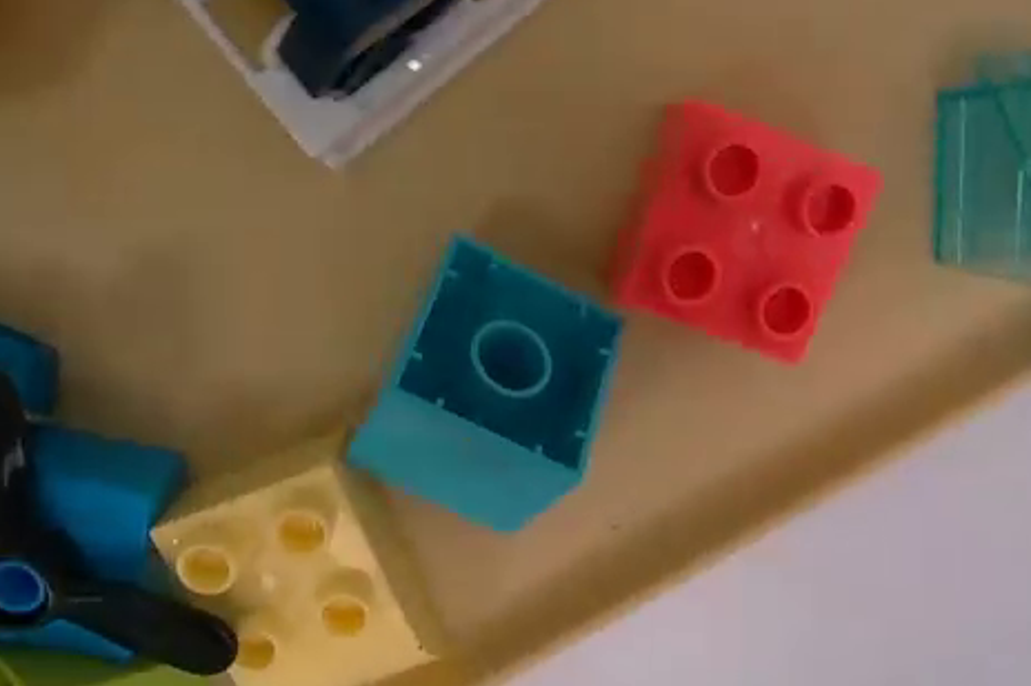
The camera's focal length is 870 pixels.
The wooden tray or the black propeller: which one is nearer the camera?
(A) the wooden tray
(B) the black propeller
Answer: (B) the black propeller
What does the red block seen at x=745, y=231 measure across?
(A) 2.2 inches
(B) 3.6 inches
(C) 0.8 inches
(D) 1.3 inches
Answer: (D) 1.3 inches
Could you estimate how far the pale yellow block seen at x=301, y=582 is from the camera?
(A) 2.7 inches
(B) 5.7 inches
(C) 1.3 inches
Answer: (B) 5.7 inches
